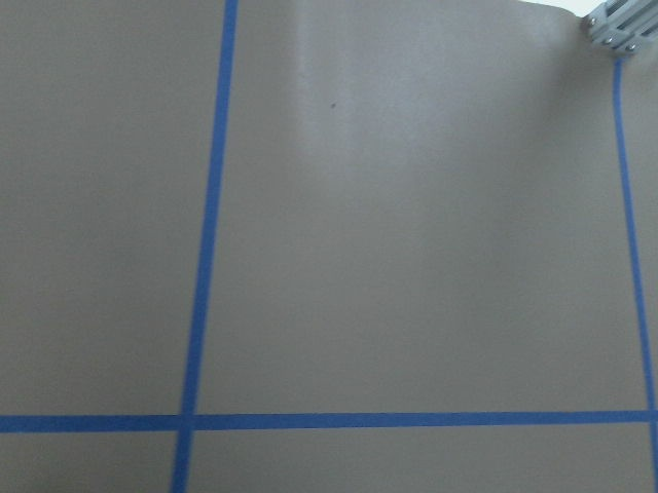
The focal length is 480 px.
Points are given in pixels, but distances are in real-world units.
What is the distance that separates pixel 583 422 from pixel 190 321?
13.11 inches

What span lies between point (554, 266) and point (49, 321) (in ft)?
1.314

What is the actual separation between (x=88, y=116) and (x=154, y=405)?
0.676 ft

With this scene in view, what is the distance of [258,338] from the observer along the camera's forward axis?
13.39 inches

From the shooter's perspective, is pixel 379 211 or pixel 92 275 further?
pixel 379 211

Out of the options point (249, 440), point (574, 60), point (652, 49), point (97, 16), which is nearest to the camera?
point (249, 440)

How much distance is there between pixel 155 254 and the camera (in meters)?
0.332

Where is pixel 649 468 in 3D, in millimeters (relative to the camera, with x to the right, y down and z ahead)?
(279, 192, 412)

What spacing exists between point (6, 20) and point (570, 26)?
509 millimetres

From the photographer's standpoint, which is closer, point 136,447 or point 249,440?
point 136,447

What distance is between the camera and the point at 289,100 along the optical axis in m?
0.386

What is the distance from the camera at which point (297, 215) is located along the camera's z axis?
36.7 cm

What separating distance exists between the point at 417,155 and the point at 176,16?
8.80 inches

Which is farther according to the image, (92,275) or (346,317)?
(346,317)

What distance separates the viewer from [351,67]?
408 mm

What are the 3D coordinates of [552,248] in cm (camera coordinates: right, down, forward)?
(20.1, 0.0, 43.0)

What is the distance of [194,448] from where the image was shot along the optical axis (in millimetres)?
314

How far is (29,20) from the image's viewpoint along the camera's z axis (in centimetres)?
34.0

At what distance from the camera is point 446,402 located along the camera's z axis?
0.370 m

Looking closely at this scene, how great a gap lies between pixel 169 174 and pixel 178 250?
0.186ft

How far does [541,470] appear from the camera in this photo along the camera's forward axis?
0.382m

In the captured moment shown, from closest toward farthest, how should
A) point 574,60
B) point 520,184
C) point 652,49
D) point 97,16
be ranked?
1. point 97,16
2. point 520,184
3. point 574,60
4. point 652,49

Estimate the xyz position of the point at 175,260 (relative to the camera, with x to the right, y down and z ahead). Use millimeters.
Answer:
(-108, 8, 335)
